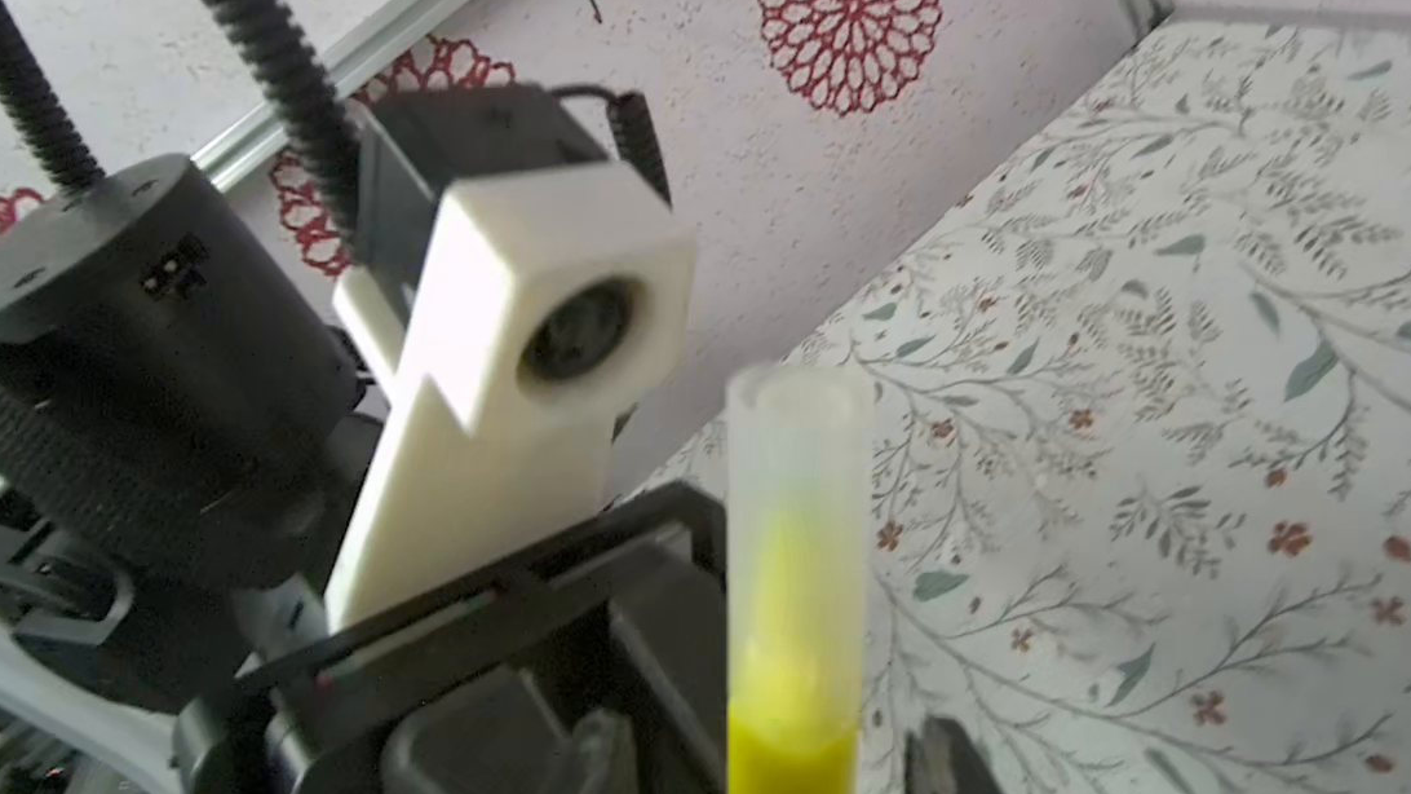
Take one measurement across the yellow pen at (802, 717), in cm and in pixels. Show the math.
Physical span: about 1.4 cm
Edge pixels: (729, 717), (857, 717)
Apparent span = 857 - 729 = 128 px
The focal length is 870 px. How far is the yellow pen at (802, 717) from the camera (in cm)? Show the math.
Depth = focal length * physical span / apparent span = 870 * 1.4 / 128 = 9.5 cm
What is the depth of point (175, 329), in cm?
15.8
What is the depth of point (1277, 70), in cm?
62.3
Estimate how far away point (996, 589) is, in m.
0.45
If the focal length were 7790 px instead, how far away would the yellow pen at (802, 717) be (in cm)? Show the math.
Depth = focal length * physical span / apparent span = 7790 * 1.4 / 128 = 85.2 cm
